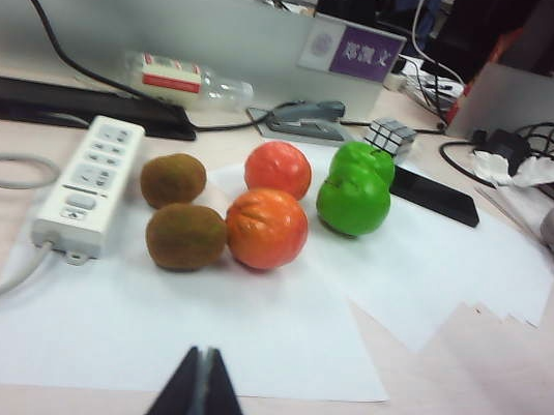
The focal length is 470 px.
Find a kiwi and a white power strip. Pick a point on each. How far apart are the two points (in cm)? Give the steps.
Kiwi: at (184, 234), depth ≈ 38.4 cm
White power strip: at (74, 217), depth ≈ 38.0 cm
Difference across the image ≈ 9.0 cm
Depth difference = 38.4 − 38.0 = 0.4 cm
Distance = √(difference across the image² + depth difference²) = √(9.0² + 0.4²) = 9.0 cm
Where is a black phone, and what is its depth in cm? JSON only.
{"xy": [431, 195], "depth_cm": 68.0}
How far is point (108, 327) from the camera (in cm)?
34.5
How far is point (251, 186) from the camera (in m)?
0.52
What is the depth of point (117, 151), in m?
0.48
